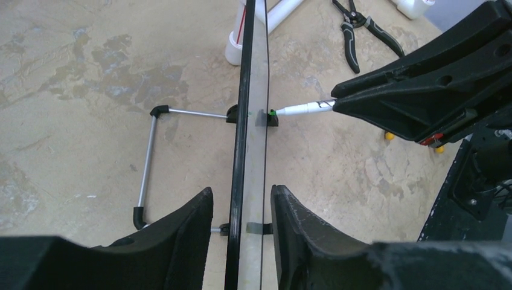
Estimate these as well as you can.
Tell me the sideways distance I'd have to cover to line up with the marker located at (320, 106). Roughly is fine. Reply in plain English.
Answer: Probably 62mm right.
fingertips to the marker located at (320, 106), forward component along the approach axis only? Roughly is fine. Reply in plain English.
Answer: Looks like 100mm.
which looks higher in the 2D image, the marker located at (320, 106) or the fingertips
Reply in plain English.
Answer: The marker located at (320, 106) is higher in the 2D image.
